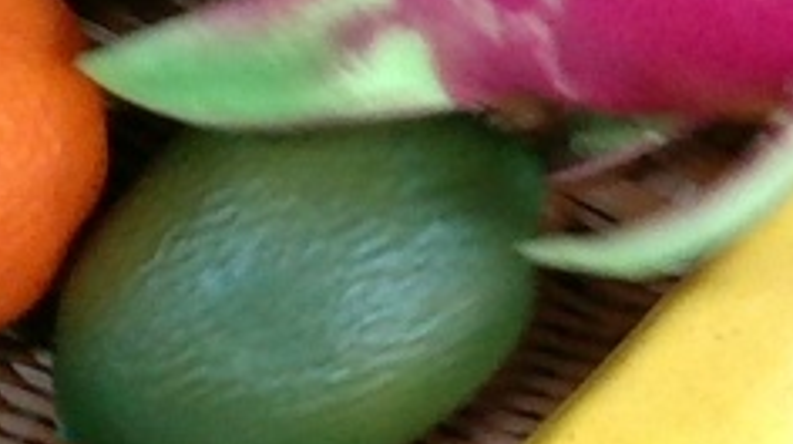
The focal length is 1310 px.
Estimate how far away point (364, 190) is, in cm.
20.1
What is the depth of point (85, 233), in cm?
21.3
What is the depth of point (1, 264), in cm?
19.4
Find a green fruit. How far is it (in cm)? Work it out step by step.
Location: (287, 304)
Edges: (58, 322), (531, 296)
Apparent span = √((531 − 58)² + (322 − 296)²) = 474 px
True span ≈ 7.7 cm
Distance = focal length × true span / apparent span = 1310 × 7.7 / 474 = 21.3 cm
